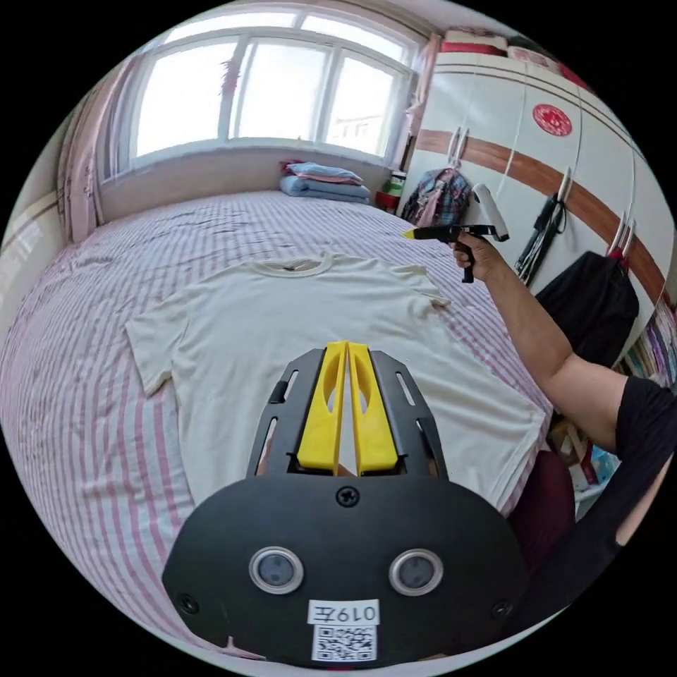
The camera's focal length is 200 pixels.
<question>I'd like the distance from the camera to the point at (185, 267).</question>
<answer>39.2 cm</answer>
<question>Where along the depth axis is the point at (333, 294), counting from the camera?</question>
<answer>38.6 cm</answer>
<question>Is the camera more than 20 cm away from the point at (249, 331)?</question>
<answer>yes</answer>
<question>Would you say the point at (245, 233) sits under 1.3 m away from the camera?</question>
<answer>yes</answer>
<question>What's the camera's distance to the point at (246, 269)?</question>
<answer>39.0 cm</answer>
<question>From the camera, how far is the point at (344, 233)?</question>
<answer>66.2 cm</answer>
